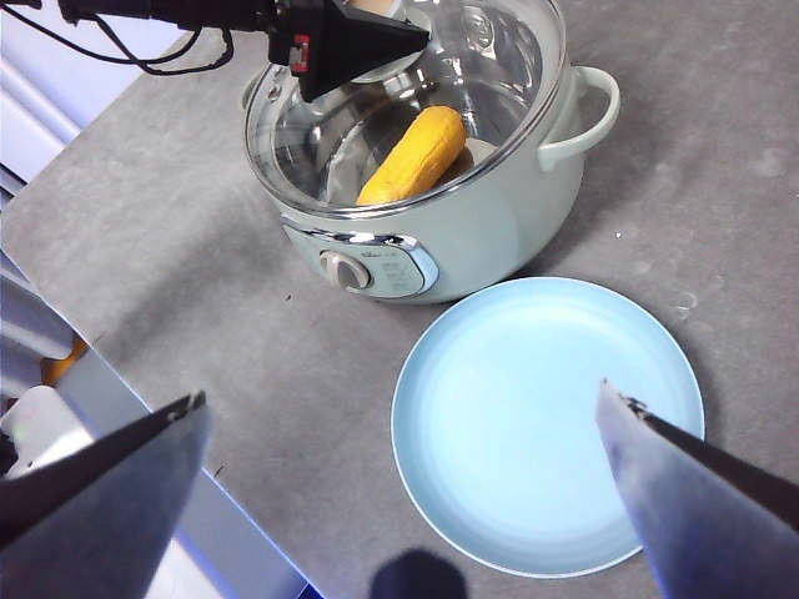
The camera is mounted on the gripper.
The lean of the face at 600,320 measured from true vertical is 62 deg.
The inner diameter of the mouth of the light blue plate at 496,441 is 0.188 m.
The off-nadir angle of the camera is 35 deg.
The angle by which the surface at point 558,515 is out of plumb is 90 deg.
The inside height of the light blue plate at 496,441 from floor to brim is 0.017 m.
